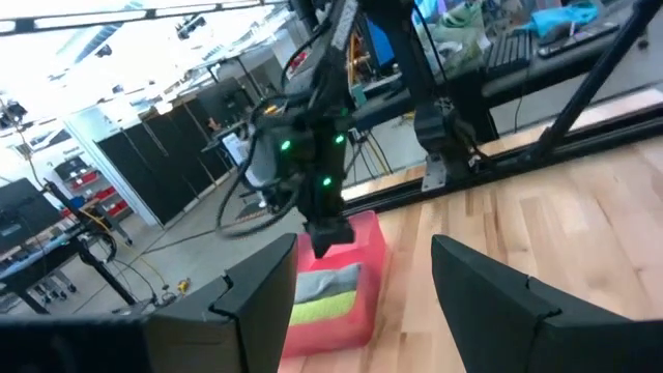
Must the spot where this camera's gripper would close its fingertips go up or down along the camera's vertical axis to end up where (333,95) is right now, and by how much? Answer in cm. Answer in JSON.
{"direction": "up", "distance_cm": 13.5}

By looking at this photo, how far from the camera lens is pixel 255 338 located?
6.7 cm

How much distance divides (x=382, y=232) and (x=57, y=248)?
3032 mm

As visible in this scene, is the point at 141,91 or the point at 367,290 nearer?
the point at 367,290

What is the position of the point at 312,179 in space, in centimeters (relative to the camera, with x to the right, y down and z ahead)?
(-2.9, -1.3, 44.7)

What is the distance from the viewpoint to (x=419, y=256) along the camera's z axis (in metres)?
0.56

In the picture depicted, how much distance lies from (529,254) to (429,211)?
226mm

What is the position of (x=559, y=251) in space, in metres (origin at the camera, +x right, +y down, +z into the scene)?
(0.291, 0.080, 0.428)

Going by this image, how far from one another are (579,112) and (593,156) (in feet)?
0.27

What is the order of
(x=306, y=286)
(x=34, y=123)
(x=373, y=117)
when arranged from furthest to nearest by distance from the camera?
(x=34, y=123), (x=373, y=117), (x=306, y=286)

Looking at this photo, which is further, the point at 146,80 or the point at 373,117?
the point at 146,80

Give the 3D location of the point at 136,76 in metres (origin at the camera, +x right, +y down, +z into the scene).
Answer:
(-2.846, -1.625, 4.773)

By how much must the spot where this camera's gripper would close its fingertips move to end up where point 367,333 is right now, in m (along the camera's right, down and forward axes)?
(0.035, 0.179, 0.351)

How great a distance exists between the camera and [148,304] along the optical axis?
302.7cm

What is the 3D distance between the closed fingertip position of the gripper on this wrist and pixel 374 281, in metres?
0.45

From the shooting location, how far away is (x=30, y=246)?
253.8 cm

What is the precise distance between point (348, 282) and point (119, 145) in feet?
17.07

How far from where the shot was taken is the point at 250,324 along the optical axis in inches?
2.51

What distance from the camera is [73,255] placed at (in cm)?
272.0

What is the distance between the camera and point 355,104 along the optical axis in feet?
3.60

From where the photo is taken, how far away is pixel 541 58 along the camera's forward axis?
0.86 meters

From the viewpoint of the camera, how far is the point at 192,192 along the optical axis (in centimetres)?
521.5

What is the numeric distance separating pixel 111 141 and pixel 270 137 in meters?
5.25

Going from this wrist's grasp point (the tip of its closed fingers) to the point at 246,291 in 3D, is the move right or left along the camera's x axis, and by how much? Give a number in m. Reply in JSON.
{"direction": "left", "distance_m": 0.028}

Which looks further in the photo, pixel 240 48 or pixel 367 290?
pixel 240 48

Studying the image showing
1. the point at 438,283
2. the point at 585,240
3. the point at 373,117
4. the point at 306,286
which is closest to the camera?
the point at 438,283

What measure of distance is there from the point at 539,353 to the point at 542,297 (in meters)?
0.01
